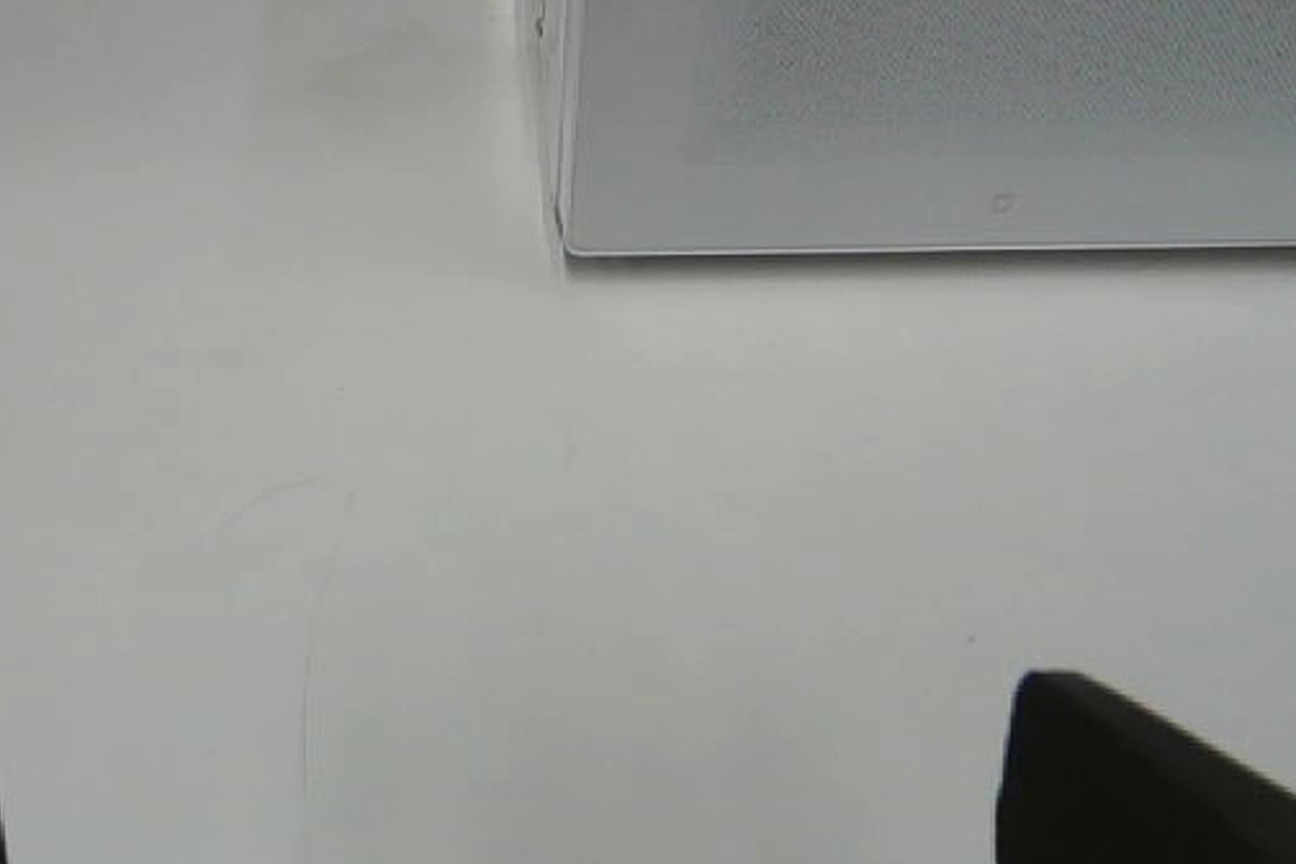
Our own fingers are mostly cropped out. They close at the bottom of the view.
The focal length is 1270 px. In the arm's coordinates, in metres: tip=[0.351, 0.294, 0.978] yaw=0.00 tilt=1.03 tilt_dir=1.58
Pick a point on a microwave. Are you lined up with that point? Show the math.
Microwave: at (757, 91)
Going straight down, the gripper lands: below the image
Gap right in the image ≈ 0.096 m
Gap up in the image ≈ 0.365 m
Image right, in the arm's axes = (cos(yaw), sin(yaw)) = (cos(0.00), sin(0.00)) = (1.000, 0.000)
Image up, in the arm's axes = (-sin(yaw), cos(yaw)) = (0.000, 1.000)
Move = gap right × image right + gap up × image up = 0.096 × (1.000, 0.000) + 0.365 × (0.000, 1.000) = (0.096, 0.365) m
Target = tip + move = (0.351, 0.294) + (0.096, 0.365) = (0.447, 0.659) m
Distance to move = √(0.096² + 0.365²) = 0.377 m
Lined up (within 0.02 m)? 0.377 ≥ 0.02, so no
